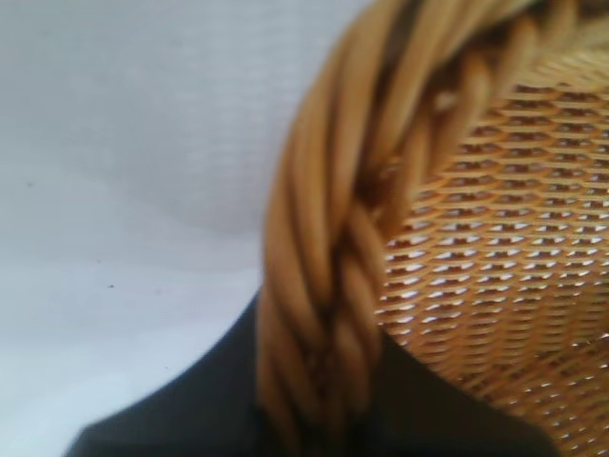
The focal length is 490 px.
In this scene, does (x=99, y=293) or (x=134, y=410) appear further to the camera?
(x=99, y=293)

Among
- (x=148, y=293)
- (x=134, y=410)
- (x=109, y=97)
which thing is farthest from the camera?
(x=148, y=293)

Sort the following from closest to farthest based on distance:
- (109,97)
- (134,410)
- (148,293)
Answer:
(134,410) → (109,97) → (148,293)

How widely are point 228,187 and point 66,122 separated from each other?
2.58 inches

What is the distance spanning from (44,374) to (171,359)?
0.172 feet

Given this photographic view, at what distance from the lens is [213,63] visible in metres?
0.190

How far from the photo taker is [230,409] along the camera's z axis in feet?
0.211

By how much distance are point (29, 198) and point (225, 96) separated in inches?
3.27

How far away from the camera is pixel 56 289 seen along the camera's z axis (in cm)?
20.2

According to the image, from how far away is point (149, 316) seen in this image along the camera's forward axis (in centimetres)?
21.9

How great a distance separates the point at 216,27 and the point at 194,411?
0.157 m

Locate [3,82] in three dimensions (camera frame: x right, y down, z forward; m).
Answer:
(-0.106, -0.046, 0.171)

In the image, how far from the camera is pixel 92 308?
20.9cm

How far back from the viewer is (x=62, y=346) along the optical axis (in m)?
0.210

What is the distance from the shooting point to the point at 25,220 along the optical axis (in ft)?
0.619

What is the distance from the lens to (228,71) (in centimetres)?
19.3

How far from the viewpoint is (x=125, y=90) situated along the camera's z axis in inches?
7.25

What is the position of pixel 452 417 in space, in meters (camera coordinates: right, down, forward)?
(0.018, 0.025, 0.062)

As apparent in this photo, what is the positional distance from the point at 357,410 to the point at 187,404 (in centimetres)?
2.3

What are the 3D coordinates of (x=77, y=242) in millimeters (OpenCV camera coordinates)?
(-93, 11, 198)

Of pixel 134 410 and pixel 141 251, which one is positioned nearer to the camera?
pixel 134 410

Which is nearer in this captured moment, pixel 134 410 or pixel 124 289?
pixel 134 410

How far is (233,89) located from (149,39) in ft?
0.115
